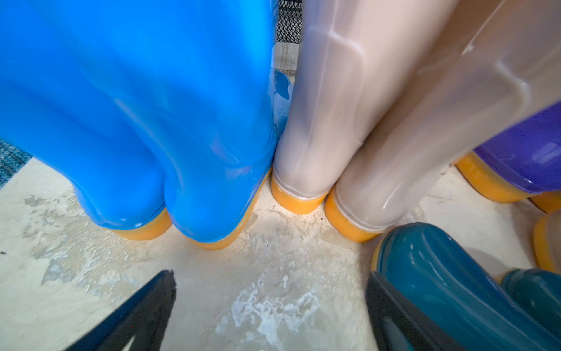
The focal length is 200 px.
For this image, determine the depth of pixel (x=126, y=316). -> Looks like 67 millimeters.
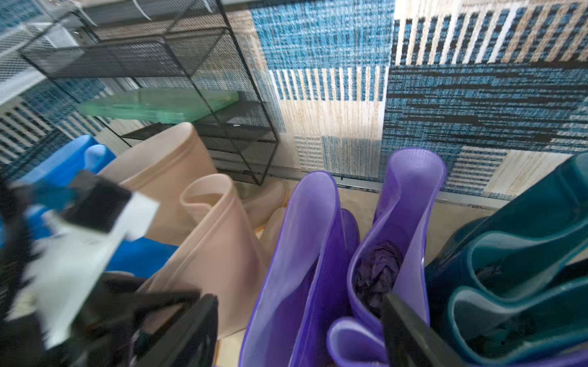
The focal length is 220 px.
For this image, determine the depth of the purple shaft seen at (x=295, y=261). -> Looks like 209 millimeters.
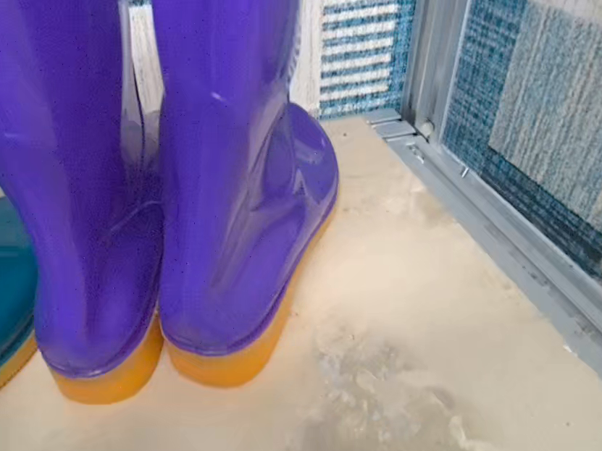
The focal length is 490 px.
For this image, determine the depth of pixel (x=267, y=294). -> Looks like 235 millimeters.
